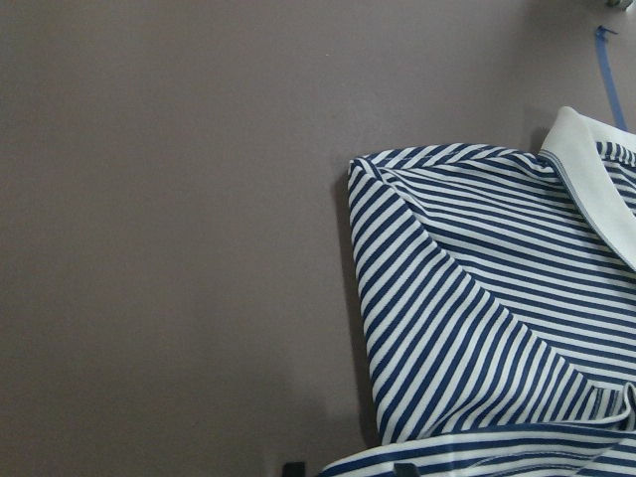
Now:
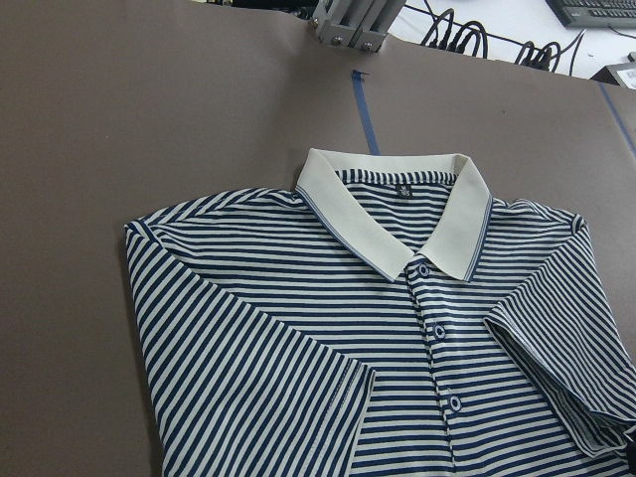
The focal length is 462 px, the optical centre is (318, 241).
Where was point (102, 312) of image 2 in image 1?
[315, 267]
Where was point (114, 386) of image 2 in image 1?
[326, 366]
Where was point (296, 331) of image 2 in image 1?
[541, 340]
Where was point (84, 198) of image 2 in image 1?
[301, 120]
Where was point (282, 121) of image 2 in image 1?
[519, 72]
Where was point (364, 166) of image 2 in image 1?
[621, 142]
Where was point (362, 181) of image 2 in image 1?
[619, 160]
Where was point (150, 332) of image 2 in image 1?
[376, 304]
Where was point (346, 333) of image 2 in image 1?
[595, 353]
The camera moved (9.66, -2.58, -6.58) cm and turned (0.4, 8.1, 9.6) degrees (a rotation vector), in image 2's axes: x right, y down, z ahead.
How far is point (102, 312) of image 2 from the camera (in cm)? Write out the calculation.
Same point in image 1: (315, 267)
Lens distortion: small
Without the rotation = (315, 267) rotated by (-0.4, -8.1, -9.6) degrees = (254, 276)
Shift in x = 254 − 102 = 152 px
Pixels from centre = 254 − 318 = -64 px
Depth = (focal length × move right − pixels from centre × move ahead) / shift = (462 × 9.66 − (-64) × (-6.58)) / 152 = (4462.92 − 421.12) / 152 = 4041.8 / 152 = 26.6 cm
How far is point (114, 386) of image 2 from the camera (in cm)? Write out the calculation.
Same point in image 1: (326, 366)
Lens distortion: small
Without the rotation = (326, 366) rotated by (-0.4, -8.1, -9.6) degrees = (282, 372)
Shift in x = 282 − 114 = 168 px
Pixels from centre = 282 − 318 = -36 px
Depth = (focal length × move right − pixels from centre × move ahead) / shift = (462 × 9.66 − (-36) × (-6.58)) / 168 = (4462.92 − 236.88) / 168 = 4226.04 / 168 = 25.2 cm
